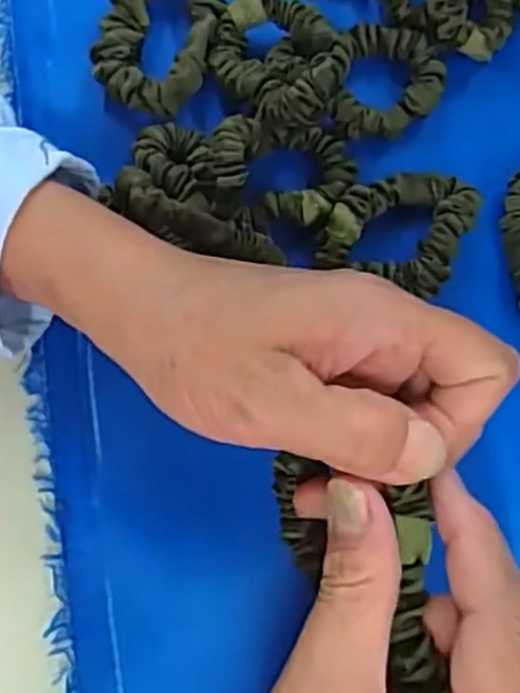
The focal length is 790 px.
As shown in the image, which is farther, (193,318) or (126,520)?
(126,520)

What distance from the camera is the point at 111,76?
311 mm

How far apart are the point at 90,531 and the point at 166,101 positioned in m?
0.170

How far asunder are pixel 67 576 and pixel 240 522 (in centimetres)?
6.6

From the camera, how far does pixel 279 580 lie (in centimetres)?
30.4

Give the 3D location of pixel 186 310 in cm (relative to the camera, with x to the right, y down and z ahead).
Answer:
(-2.1, -1.1, 22.9)

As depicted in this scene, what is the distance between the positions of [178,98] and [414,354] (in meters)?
0.156

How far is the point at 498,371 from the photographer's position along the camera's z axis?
22.7cm

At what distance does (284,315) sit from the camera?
0.226 metres

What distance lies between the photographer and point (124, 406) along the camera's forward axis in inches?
12.45

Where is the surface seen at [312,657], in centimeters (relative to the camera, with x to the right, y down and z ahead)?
(1.4, 8.2, 21.7)

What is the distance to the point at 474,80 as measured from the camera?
337mm

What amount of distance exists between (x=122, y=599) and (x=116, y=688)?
3.0 centimetres

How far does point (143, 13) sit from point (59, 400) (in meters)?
0.162

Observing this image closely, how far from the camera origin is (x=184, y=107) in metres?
0.318

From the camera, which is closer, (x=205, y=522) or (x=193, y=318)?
(x=193, y=318)

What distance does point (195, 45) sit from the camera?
0.321 m

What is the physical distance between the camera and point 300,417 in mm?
221

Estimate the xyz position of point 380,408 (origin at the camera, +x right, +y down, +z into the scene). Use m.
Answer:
(0.035, 0.017, 0.227)

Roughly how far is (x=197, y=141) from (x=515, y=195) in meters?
0.131
